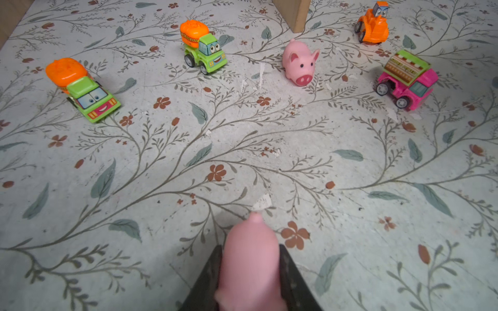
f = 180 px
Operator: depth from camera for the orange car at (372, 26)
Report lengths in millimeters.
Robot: 224 millimeters
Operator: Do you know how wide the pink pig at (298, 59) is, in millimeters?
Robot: 37 millimeters
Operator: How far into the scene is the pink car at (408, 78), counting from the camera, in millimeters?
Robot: 166 millimeters
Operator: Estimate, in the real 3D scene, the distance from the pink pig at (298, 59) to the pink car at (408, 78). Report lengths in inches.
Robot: 4.1 inches
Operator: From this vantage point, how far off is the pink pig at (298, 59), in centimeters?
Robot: 17.8 centimeters
